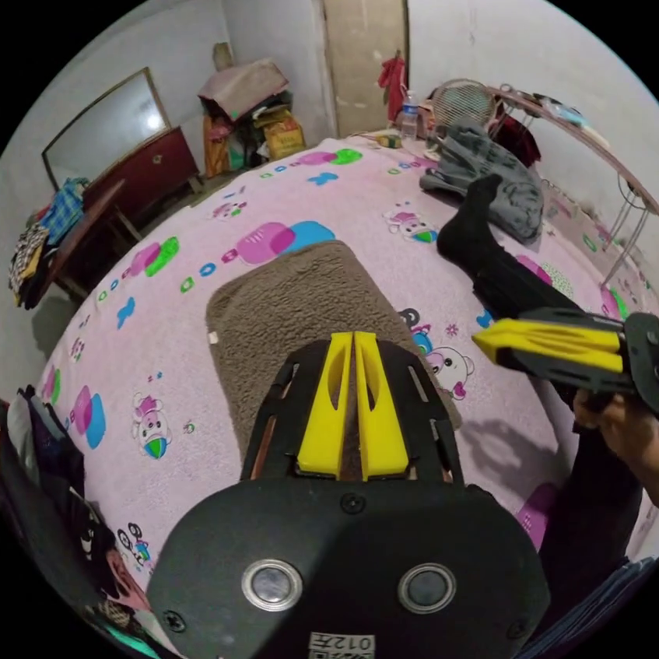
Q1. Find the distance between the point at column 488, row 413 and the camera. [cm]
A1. 25.4 centimetres

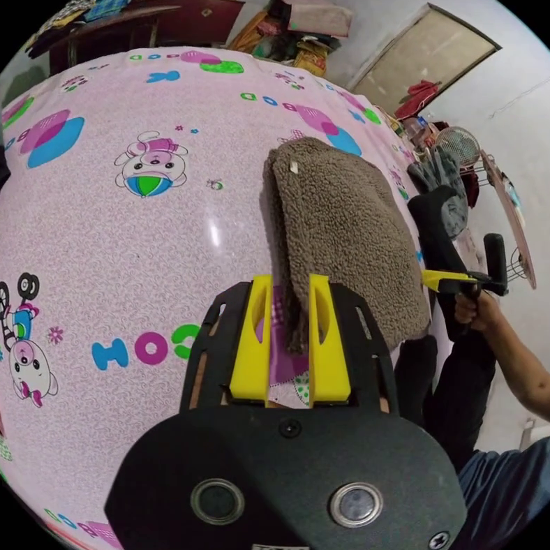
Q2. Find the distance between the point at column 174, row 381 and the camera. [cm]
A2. 17.9 centimetres

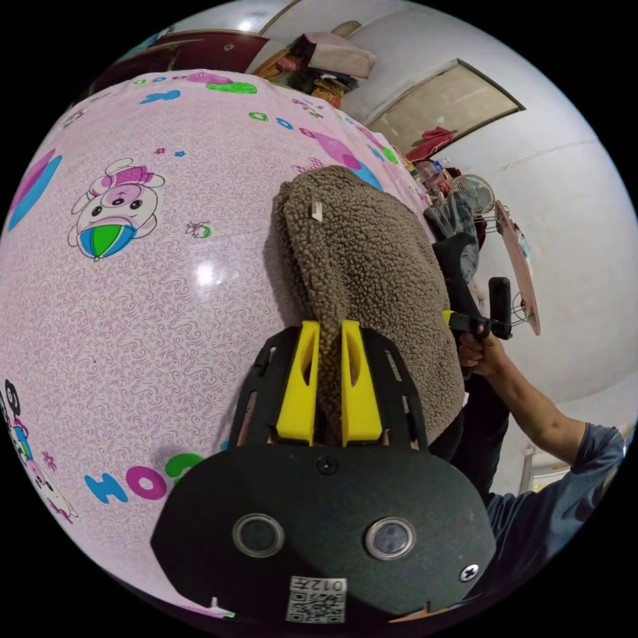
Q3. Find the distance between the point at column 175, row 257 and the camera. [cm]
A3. 12.2 centimetres

